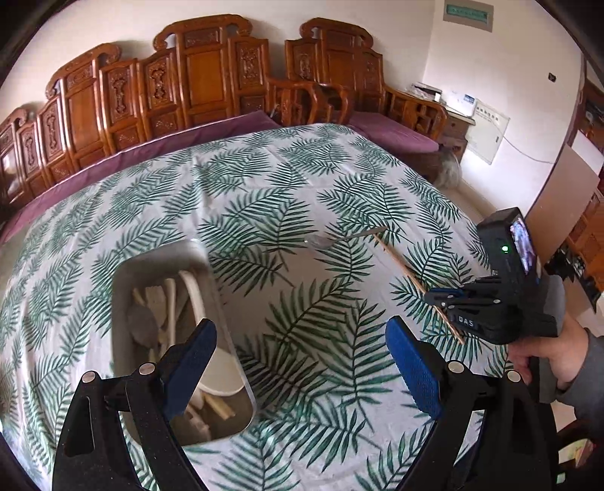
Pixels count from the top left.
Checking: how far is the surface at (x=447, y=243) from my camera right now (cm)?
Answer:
around 34.9 cm
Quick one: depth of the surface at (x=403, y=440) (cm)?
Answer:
around 16.2 cm
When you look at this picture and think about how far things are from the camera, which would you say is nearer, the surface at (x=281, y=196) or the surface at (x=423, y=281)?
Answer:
the surface at (x=423, y=281)
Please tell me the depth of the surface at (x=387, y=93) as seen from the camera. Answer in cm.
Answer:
around 120.2 cm
